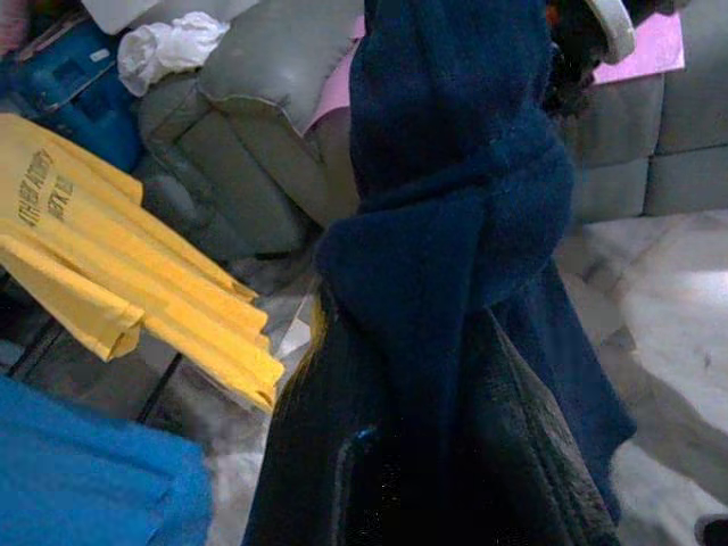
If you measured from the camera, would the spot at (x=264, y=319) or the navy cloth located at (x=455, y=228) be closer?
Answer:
navy cloth located at (x=455, y=228)
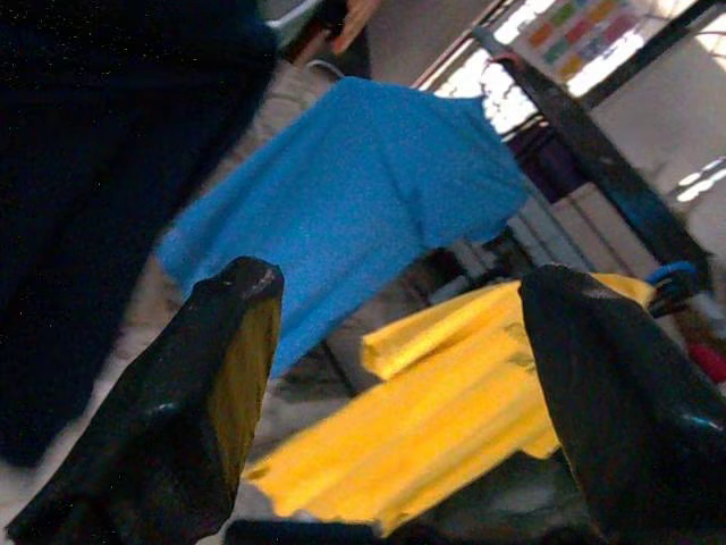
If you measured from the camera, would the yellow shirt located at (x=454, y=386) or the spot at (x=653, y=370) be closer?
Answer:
spot at (x=653, y=370)
